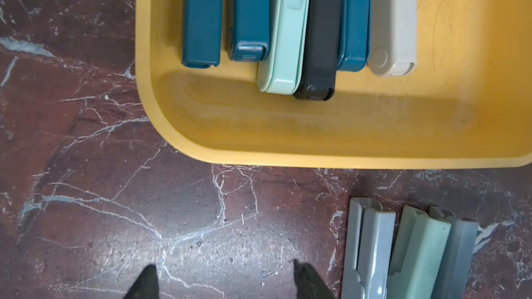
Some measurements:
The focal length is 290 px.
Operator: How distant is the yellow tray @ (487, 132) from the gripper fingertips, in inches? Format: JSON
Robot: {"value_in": 12.5}
